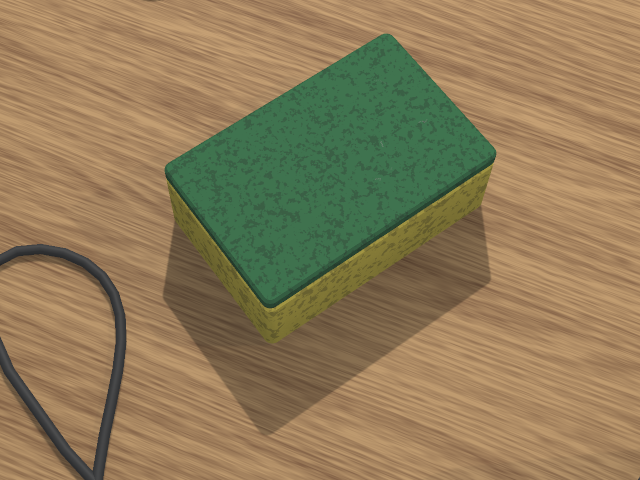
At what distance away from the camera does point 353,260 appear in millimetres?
414

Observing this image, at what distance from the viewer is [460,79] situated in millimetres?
485

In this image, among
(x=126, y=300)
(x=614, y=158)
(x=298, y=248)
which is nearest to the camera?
(x=298, y=248)

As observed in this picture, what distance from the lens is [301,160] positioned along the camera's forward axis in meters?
0.421

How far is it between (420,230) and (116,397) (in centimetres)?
12.5

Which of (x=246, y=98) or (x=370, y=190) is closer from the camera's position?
(x=370, y=190)

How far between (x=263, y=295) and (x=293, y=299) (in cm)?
1.3

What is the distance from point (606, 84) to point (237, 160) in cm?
16.5

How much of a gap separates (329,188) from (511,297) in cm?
8.4

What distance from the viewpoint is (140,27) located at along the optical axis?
493 millimetres

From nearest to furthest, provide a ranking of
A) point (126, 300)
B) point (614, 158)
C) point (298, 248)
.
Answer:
point (298, 248) → point (126, 300) → point (614, 158)

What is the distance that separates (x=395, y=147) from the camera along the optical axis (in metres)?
0.424

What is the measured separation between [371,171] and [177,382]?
103 mm

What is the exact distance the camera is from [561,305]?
1.451 feet

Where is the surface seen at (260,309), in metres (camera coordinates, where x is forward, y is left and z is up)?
(0.409, 0.021, -0.024)

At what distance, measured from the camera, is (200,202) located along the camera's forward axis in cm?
41.3

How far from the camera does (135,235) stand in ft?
1.482

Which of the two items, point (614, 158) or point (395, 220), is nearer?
point (395, 220)

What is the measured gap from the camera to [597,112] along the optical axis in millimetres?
479

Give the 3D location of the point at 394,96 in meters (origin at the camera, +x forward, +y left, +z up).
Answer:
(0.433, -0.027, 0.053)

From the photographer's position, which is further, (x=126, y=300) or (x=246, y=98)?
(x=246, y=98)

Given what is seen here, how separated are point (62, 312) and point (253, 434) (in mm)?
85

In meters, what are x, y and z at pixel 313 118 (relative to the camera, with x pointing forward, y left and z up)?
(0.428, 0.002, 0.044)
